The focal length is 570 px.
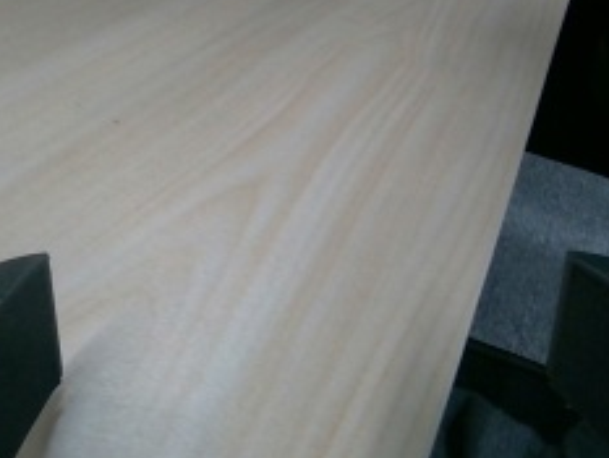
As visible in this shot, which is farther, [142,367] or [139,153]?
[139,153]

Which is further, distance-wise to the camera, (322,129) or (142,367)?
(322,129)

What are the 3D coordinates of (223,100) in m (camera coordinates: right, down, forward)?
(-0.024, -0.037, 0.164)

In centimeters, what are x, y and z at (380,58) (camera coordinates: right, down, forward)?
(2.7, -6.1, 20.7)

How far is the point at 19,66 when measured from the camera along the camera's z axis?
0.156 metres

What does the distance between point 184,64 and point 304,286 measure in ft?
0.313

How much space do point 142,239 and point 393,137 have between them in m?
0.083

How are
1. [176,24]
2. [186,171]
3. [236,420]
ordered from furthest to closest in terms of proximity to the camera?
[176,24] → [186,171] → [236,420]

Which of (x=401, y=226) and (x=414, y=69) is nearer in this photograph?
(x=401, y=226)

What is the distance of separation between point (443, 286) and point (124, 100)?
97 mm

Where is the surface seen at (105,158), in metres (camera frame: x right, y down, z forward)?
(-0.048, -0.017, 0.133)

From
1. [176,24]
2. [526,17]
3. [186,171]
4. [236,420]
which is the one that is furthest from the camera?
[526,17]

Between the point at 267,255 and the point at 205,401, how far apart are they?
3.7 cm

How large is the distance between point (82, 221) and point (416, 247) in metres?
0.074

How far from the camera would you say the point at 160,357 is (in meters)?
0.095

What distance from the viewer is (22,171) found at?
12.3 centimetres

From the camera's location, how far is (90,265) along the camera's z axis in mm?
107

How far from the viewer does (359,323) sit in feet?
0.362

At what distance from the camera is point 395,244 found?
13.0 centimetres

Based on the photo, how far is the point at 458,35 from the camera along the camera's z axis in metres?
0.240

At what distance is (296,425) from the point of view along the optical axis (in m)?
0.091

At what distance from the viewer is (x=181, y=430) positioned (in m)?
0.086
